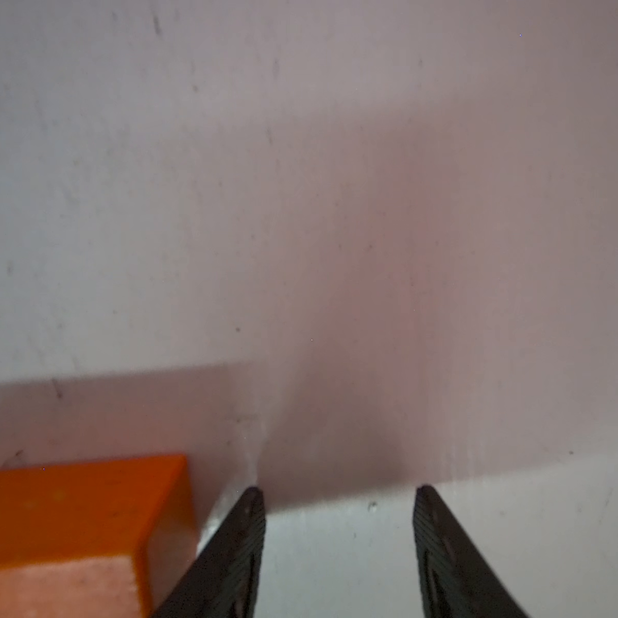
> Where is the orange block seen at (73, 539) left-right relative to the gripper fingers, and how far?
0.052 m left.
